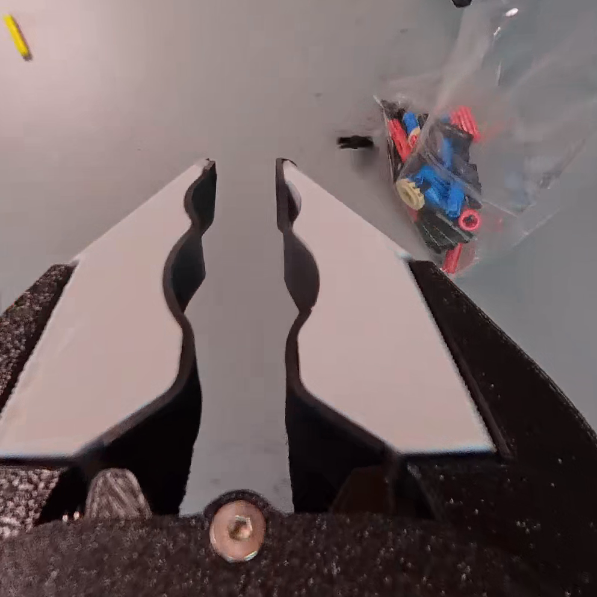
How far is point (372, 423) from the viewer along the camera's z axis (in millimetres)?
72

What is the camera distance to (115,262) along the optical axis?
0.093 metres

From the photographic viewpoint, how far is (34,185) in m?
0.194

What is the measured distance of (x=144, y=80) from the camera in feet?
0.667

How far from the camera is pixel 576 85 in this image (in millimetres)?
119

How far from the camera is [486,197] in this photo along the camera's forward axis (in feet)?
0.529

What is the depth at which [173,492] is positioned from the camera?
0.600 ft

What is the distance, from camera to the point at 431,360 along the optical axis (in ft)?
0.265
